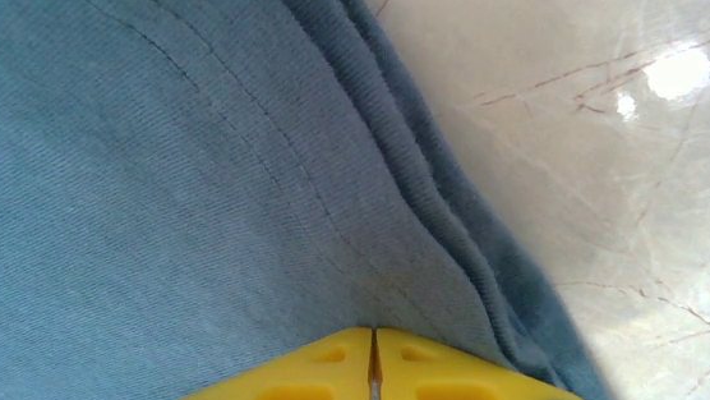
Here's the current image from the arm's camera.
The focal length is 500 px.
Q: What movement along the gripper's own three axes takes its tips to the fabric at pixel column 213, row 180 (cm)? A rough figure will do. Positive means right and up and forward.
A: [-2, 4, 0]
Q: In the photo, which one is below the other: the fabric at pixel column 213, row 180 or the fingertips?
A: the fingertips
